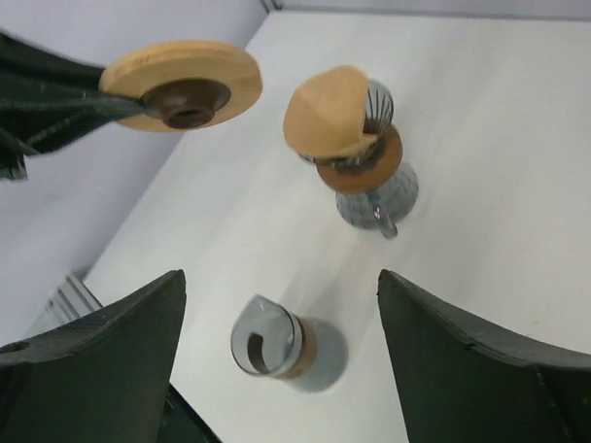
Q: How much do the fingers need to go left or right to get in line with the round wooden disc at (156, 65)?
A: 0.079 m left.
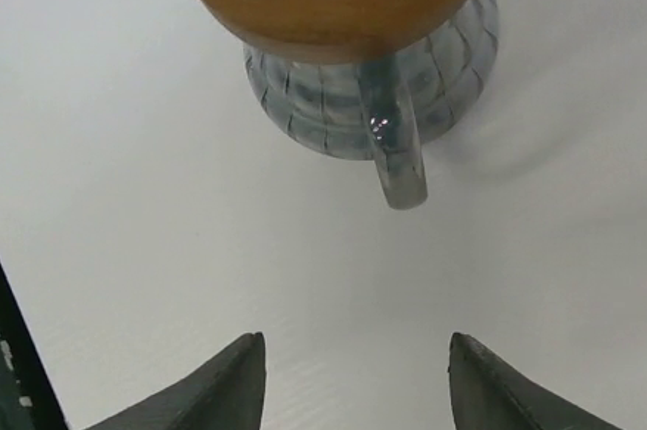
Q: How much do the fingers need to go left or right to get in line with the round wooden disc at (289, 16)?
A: 0.018 m left.
